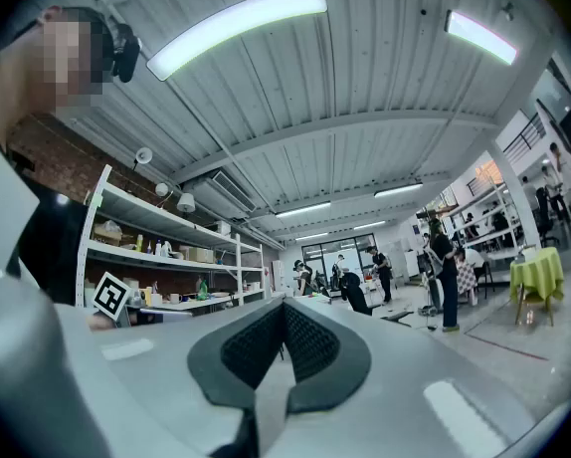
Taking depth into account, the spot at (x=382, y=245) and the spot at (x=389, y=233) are 0.55 metres apart.
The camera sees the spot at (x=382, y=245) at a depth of 5.11 metres.
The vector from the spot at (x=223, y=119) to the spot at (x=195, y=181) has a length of 1.02 metres.
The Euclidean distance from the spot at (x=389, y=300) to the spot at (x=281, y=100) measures 5.02 metres.
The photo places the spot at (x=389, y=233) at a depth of 5.09 metres.
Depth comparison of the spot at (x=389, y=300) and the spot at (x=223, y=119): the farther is the spot at (x=389, y=300).
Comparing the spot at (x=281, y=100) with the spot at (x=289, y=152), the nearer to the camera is the spot at (x=281, y=100).
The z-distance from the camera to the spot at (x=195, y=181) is 1.98 metres.
